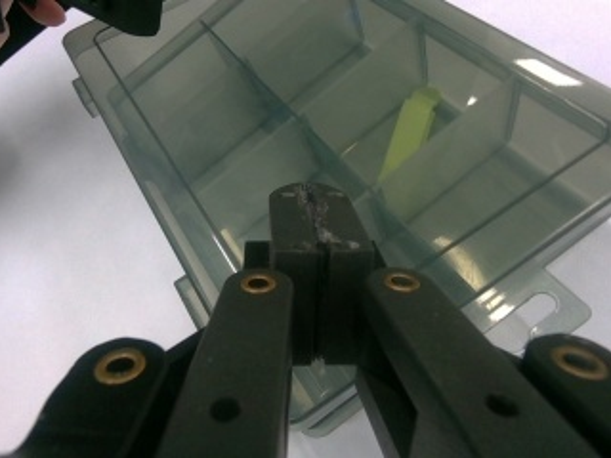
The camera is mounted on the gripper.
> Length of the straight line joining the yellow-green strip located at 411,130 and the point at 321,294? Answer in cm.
Approx. 12.3cm.
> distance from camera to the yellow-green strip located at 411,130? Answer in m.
Approx. 0.184m.
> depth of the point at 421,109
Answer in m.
Approx. 0.189m.
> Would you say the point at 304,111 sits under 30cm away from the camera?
Yes.
